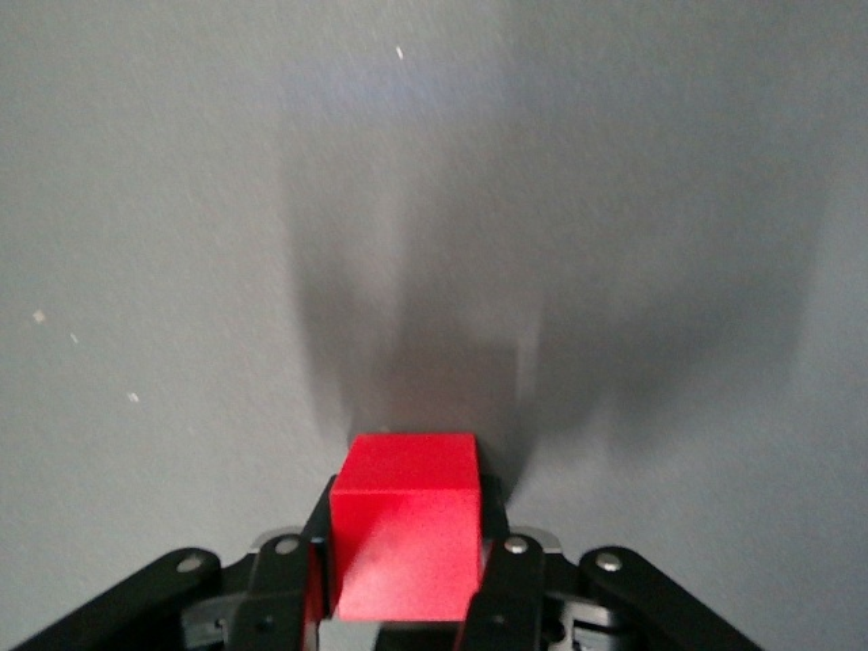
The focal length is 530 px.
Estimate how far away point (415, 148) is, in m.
0.136
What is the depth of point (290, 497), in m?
0.168
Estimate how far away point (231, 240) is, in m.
0.147
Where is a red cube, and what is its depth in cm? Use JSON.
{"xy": [404, 491], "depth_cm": 12.7}
